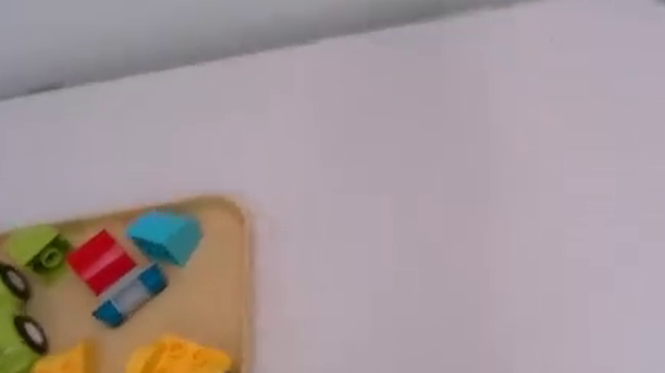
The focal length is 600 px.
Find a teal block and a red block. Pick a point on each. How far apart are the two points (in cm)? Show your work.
Teal block: at (169, 237), depth ~ 39.1 cm
Red block: at (100, 260), depth ~ 38.9 cm
Offset in the image plane ~ 4.7 cm
Depth offset = 39.1 - 38.9 = 0.2 cm
Distance = sqrt(offset in the image plane**2 + depth offset**2) = sqrt(4.7**2 + 0.2**2) = 4.7 cm
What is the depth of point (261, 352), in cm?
36.9
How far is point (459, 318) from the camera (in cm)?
36.2
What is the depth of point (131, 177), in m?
0.46
